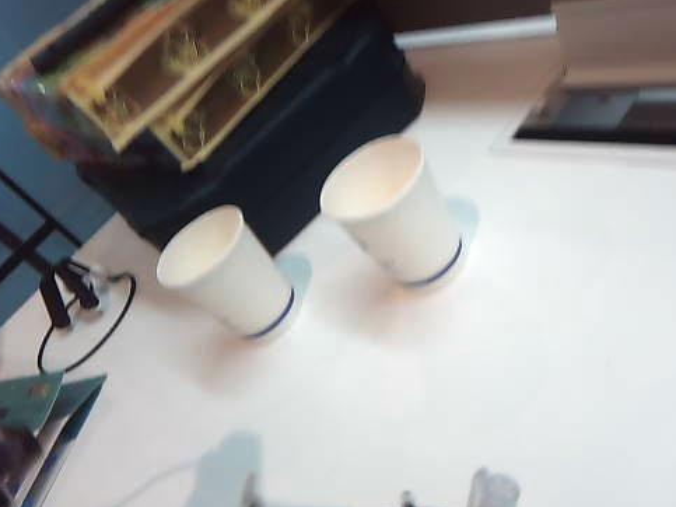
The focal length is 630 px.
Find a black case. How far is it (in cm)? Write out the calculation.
Position in the image: (350, 91)
Opposite edges: (137, 231), (411, 71)
Span in pixels = sqrt((411 - 137)^2 + (231 - 71)^2) = 317 px
Actual span: about 27.4 cm
Distance from the camera = focal length * actual span / span in pixels = 630 * 27.4 / 317 = 54.5 cm
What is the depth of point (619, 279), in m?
0.354
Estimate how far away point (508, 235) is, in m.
0.423
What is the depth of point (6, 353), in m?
0.691
